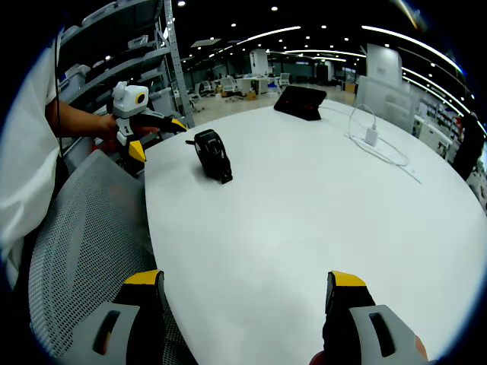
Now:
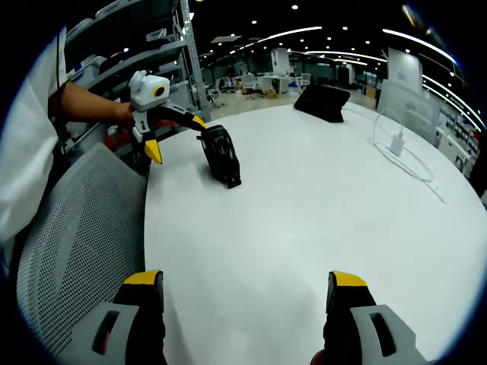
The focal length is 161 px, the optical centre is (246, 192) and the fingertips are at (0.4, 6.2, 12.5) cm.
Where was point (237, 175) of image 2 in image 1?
[228, 172]
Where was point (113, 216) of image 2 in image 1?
[116, 218]
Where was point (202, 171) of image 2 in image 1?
[196, 170]
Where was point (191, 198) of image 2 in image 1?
[189, 195]
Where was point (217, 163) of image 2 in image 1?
[209, 162]
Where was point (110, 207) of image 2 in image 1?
[112, 209]
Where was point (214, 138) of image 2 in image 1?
[207, 140]
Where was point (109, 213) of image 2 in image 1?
[111, 215]
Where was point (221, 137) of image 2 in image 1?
[214, 139]
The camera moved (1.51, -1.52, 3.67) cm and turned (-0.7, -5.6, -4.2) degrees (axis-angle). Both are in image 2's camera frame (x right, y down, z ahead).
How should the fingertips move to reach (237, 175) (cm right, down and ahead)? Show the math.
Match in image 1: (228, 172)
Lens distortion: small
With the camera's turn undone = (228, 172) rotated by (0.7, 5.6, 4.2) degrees = (245, 169)
Parallax in x = 245 - 237 = 8 px, too small to triangulate
Depth by eye ≈ 26.7 cm
Right of the camera = (x - centre x) * depth / focal length = (237 - 246) * 26.7 / 161 = -1.5 cm
Down from the camera = (y - centre y) * depth / focal length = (175 - 192) * 26.7 / 161 = -2.8 cm
Offset = (right, down, depth) - fingertips = (-1.5, -2.8, 26.7) - (0.4, 6.2, 12.5) = (-1.9, -9.0, 14.2) cm
Between the fingers? no
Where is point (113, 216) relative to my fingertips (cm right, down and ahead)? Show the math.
Match in image 1: (116, 218)
Lens distortion: too large to triangulate
Depth by eye ≈ 20.4 cm
Right of the camera ≈ -22.5 cm
Down from the camera ≈ 4.0 cm
Offset = (right, down, depth) - fingertips = (-22.5, 4.0, 20.4) - (0.4, 6.2, 12.5) = (-22.9, -2.2, 7.9) cm
Between the fingers? no
